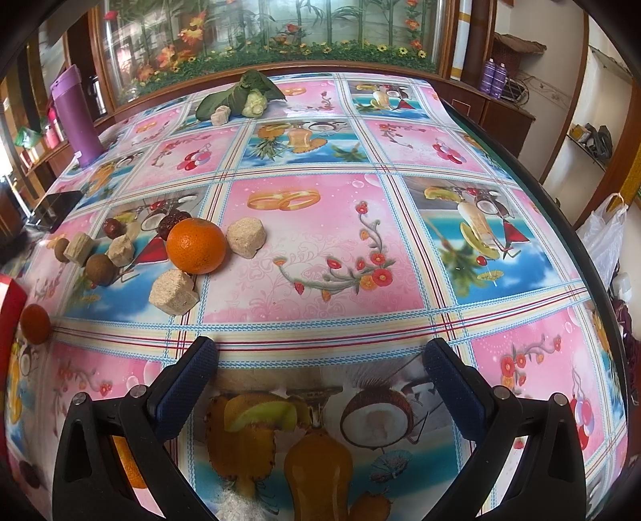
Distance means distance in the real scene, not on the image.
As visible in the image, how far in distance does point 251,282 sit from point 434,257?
11.6 centimetres

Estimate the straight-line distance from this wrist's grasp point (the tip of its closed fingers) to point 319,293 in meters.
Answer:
0.023

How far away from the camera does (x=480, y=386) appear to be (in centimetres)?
6.4

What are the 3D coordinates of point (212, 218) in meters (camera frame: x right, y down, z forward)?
(-0.078, -0.036, 0.168)

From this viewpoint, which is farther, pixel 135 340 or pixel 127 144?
pixel 127 144

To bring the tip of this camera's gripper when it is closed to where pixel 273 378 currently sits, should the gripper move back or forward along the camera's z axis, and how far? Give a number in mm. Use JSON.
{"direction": "back", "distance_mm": 24}

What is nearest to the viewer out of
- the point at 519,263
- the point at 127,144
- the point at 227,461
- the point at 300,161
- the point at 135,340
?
the point at 227,461

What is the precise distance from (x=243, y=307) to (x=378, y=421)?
90 millimetres

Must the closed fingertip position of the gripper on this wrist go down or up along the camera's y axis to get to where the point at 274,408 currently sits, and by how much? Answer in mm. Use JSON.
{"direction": "down", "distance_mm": 27}

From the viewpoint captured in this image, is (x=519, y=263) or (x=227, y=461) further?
(x=519, y=263)

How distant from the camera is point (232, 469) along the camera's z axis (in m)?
0.077

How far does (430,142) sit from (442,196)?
0.404 feet

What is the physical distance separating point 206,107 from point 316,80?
20.0 cm

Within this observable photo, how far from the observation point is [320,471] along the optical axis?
7.9cm

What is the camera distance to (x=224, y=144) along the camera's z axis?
24.7 cm

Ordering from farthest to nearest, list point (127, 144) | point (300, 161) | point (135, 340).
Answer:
point (127, 144)
point (300, 161)
point (135, 340)

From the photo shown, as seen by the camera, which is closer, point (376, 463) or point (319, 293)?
point (376, 463)

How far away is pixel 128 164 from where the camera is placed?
0.249 meters

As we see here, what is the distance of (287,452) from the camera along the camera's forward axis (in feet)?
0.277

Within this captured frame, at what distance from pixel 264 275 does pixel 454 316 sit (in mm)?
112

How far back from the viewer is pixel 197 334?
11.8 cm

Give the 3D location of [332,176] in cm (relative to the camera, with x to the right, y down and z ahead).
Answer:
(1.2, -7.7, 19.9)

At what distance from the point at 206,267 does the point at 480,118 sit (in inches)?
55.89

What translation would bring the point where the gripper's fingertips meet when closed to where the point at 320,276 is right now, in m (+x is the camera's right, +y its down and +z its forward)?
(0.000, -0.032, 0.011)

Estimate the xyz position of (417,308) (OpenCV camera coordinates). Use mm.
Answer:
(54, 23, 127)

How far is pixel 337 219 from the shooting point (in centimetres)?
16.8

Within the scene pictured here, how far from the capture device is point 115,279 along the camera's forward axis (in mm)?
137
